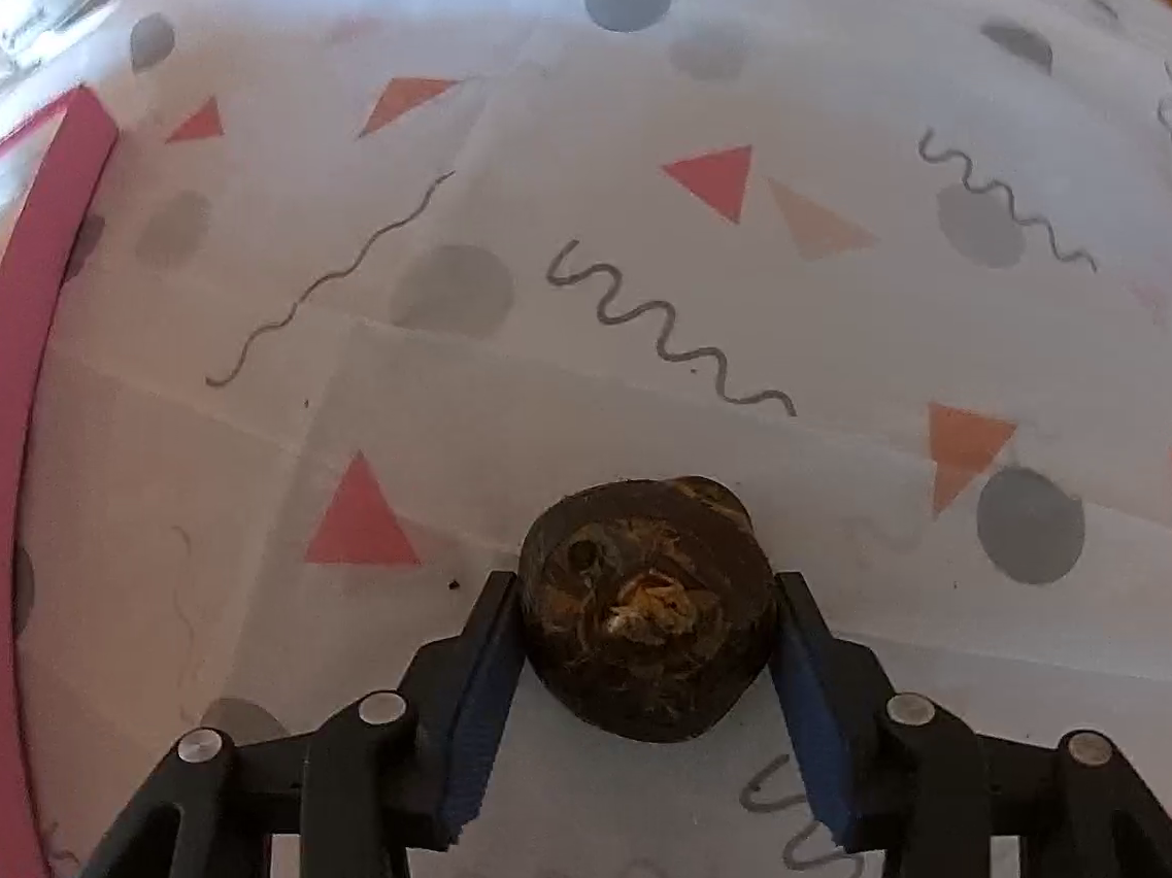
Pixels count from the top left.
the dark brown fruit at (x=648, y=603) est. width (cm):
4.3
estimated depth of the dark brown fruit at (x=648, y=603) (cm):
9.6
